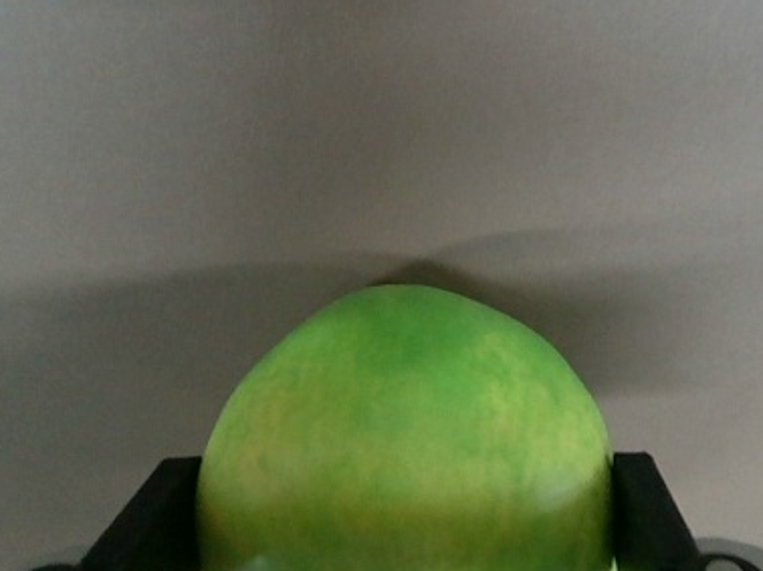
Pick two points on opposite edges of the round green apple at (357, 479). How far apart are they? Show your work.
Physical span: about 7.3 cm
Endpoints: (200, 479), (608, 479)
Span in pixels = 608 - 200 = 408 px
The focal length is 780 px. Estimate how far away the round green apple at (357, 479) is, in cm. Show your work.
Distance from the camera = focal length * physical span / span in pixels = 780 * 7.3 / 408 = 14.0 cm
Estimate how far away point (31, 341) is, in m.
0.18
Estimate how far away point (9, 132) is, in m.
0.16
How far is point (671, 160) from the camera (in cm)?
16.3
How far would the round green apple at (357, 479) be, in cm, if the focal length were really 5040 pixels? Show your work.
Distance from the camera = focal length * physical span / span in pixels = 5040 * 7.3 / 408 = 90.2 cm
